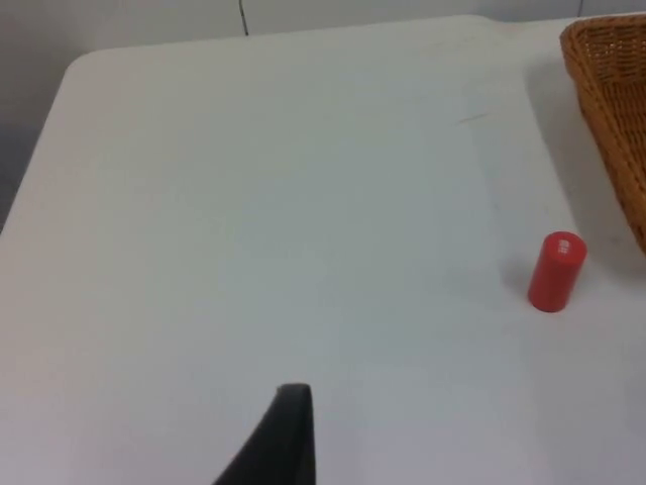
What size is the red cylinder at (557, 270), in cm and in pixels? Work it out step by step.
Real size ≈ 6.3 cm
Endpoints: (544, 310), (570, 232)
Size in pixels = √((570 - 544)² + (310 - 232)²) = 82 px
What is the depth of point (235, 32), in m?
0.750
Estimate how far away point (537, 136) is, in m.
0.596
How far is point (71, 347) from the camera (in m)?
0.469
